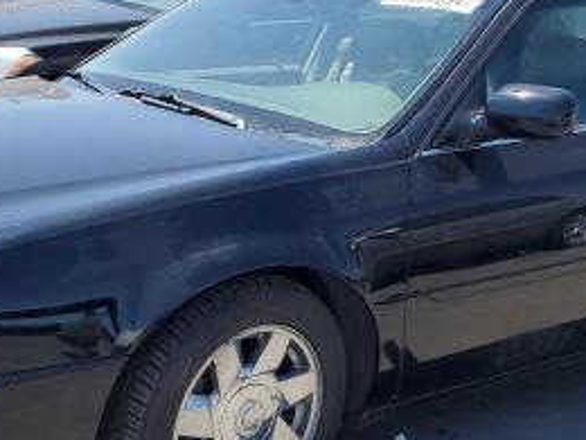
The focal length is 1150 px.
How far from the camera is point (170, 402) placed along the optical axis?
9.37 feet

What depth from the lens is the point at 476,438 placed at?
403cm

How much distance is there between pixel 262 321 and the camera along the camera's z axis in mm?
3028

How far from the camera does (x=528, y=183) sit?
3.66 m

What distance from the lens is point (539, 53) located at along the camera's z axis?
385 cm

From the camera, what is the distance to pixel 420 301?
3.41m

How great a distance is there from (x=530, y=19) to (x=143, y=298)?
176 centimetres

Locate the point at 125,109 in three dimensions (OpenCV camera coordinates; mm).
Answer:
(-522, -341, 3619)

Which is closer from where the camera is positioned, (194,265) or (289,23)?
(194,265)

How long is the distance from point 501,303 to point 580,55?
97 cm

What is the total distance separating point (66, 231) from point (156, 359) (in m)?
0.39

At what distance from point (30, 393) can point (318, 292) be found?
926 millimetres

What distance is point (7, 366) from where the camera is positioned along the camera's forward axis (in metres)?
2.59

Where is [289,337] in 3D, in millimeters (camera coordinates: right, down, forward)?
(-9, 321, 3138)

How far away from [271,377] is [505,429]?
4.38 feet

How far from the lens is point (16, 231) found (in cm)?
267

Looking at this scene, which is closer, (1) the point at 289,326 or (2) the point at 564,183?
(1) the point at 289,326

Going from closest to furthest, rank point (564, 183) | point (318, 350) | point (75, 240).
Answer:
point (75, 240) → point (318, 350) → point (564, 183)

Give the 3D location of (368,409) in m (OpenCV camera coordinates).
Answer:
(0.23, 0.57, 3.44)

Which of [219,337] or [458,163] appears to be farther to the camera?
[458,163]

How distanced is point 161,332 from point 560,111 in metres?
1.40

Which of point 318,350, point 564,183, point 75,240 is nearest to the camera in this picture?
point 75,240

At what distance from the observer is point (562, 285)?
12.6 ft
